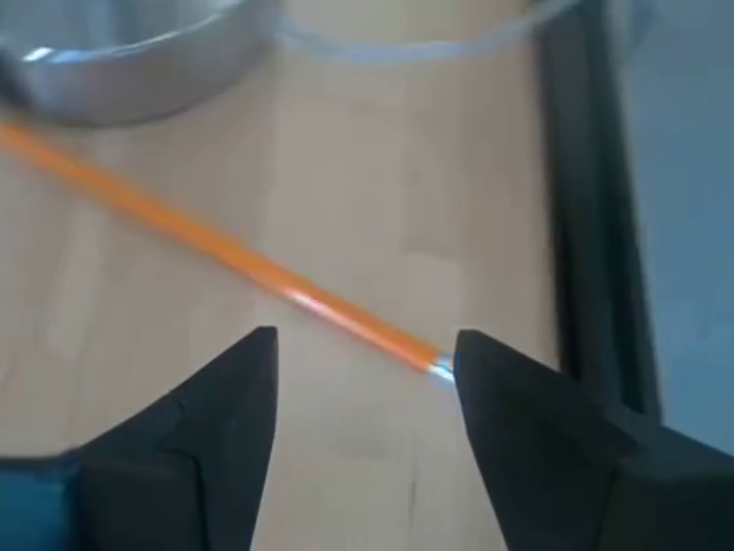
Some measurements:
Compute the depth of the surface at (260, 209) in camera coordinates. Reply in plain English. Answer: The surface at (260, 209) lies at roughly 0.173 m from the camera.
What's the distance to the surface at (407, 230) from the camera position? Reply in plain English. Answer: The z-distance from the camera to the surface at (407, 230) is 0.181 m.
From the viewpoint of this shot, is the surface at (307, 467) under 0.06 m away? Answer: No
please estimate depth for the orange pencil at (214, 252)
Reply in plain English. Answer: Looking through the camera, the orange pencil at (214, 252) is about 0.162 m away.
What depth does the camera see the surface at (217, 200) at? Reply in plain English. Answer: In this image, the depth of the surface at (217, 200) is roughly 0.171 m.
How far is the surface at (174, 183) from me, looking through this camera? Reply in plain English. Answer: The depth at the surface at (174, 183) is 0.169 m.
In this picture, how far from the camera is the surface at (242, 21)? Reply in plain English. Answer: The surface at (242, 21) has a depth from the camera of 0.165 m.
